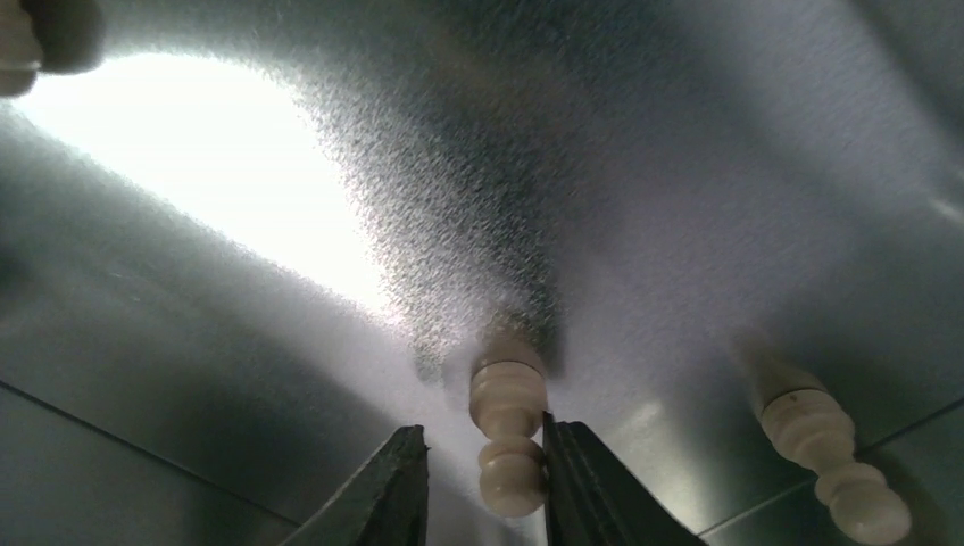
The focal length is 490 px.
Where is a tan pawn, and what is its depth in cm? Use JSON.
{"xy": [507, 398], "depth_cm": 9.0}
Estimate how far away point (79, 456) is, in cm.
11.7
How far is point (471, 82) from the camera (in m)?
0.076
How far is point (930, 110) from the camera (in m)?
0.079
